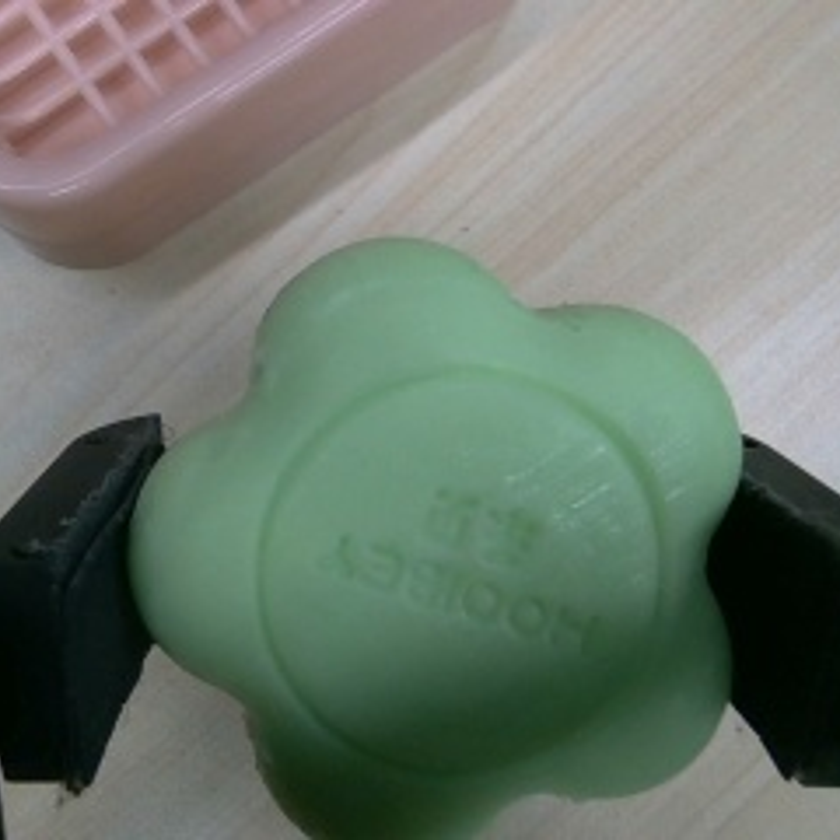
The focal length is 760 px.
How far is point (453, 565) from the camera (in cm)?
6.9
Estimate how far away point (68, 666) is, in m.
0.067
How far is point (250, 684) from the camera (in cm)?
7.3
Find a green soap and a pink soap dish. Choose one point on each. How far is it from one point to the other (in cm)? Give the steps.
Green soap: pixel (421, 533), depth ≈ 6.9 cm
Pink soap dish: pixel (124, 64), depth ≈ 13.7 cm
Gap across the image ≈ 8.8 cm
Depth gap = 13.7 - 6.9 = 6.8 cm
Total distance = √(gap across the image² + depth gap²) = √(8.8² + 6.8²) = 11.1 cm
